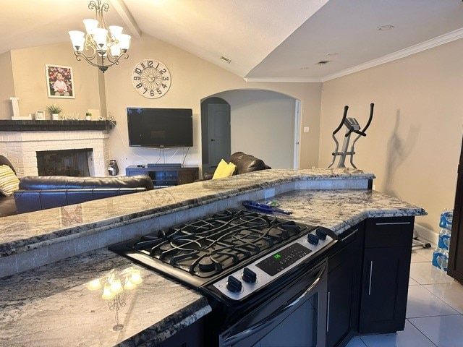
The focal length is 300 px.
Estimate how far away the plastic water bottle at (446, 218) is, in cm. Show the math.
Edge pixels: (447, 209), (445, 228)
Real size parallel to the image plane ≈ 18.8 cm
Size in the image = sqrt((447 - 445)^2 + (228 - 209)^2) = 19 px
Distance = focal length * real size / size in the image = 300 * 18.8 / 19 = 296.8 cm
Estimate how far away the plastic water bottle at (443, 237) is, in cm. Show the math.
Edge pixels: (445, 228), (442, 249)
Real size parallel to the image plane ≈ 19.9 cm
Size in the image = sqrt((445 - 442)^2 + (249 - 228)^2) = 21 px
Distance = focal length * real size / size in the image = 300 * 19.9 / 21 = 284.3 cm
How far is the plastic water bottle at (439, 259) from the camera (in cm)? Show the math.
Edge pixels: (439, 248), (440, 269)
Real size parallel to the image plane ≈ 20.7 cm
Size in the image = sqrt((440 - 439)^2 + (269 - 248)^2) = 21 px
Distance = focal length * real size / size in the image = 300 * 20.7 / 21 = 295.7 cm
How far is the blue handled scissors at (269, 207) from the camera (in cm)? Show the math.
Edge pixels: (241, 203), (292, 213)
Real size parallel to the image plane ≈ 29.5 cm
Size in the image = sqrt((292 - 241)^2 + (213 - 203)^2) = 52 px
Distance = focal length * real size / size in the image = 300 * 29.5 / 52 = 170.2 cm
